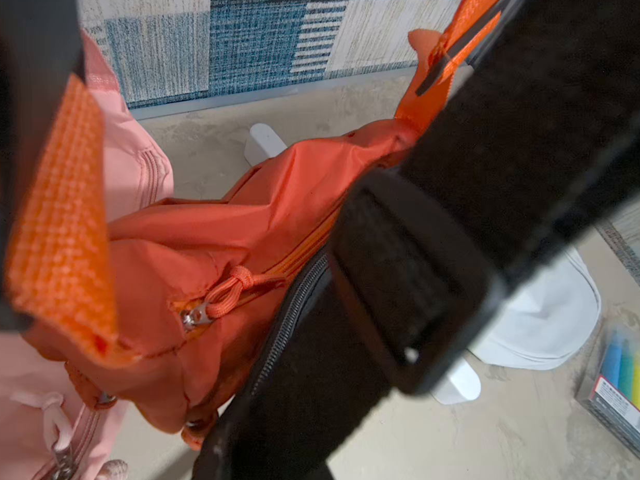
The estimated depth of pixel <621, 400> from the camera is 18.8 inches.
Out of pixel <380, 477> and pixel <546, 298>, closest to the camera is pixel <380, 477>.
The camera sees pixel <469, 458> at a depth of 15.8 inches.
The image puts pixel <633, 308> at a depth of 23.0 inches.
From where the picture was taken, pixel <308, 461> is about 2.6 inches away.
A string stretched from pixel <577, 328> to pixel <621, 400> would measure 3.4 inches.
